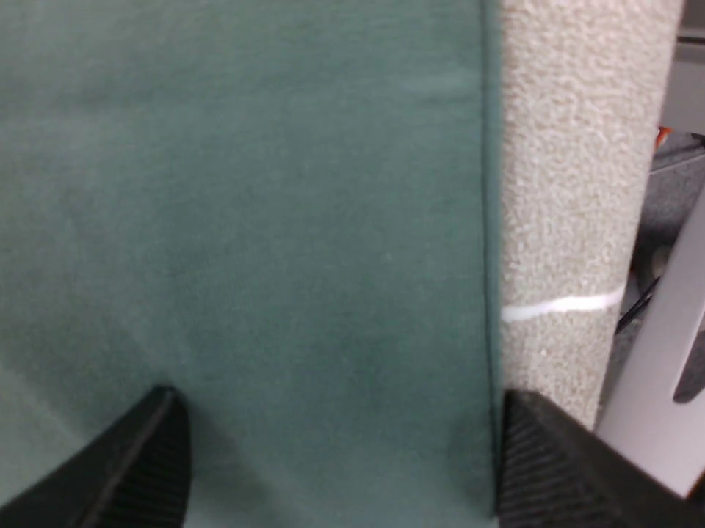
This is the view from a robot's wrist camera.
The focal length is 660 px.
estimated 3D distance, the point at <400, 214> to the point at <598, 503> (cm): 4.5
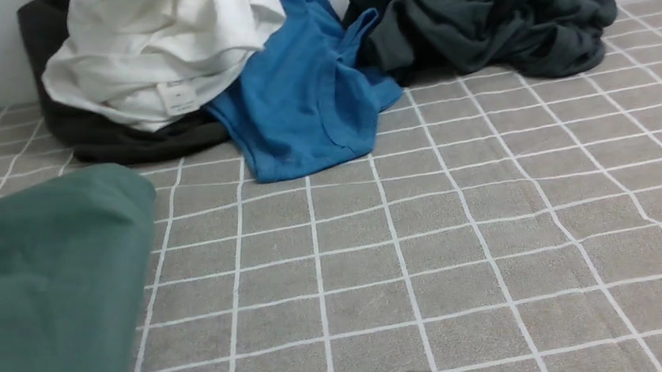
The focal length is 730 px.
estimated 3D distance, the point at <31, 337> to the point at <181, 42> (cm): 30.3
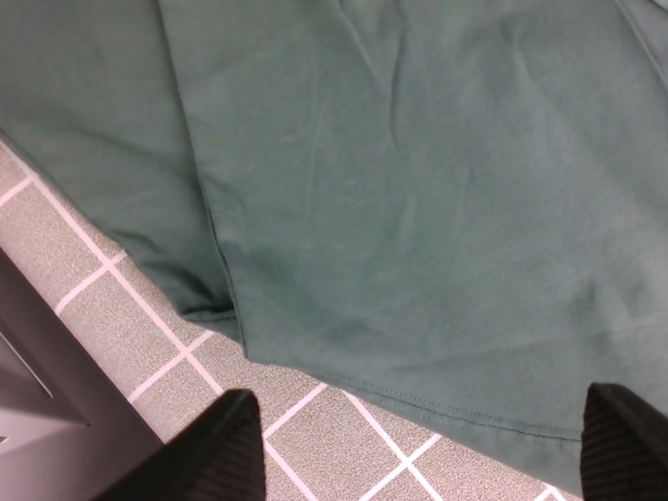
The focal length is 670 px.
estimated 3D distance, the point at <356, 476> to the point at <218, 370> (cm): 7.4
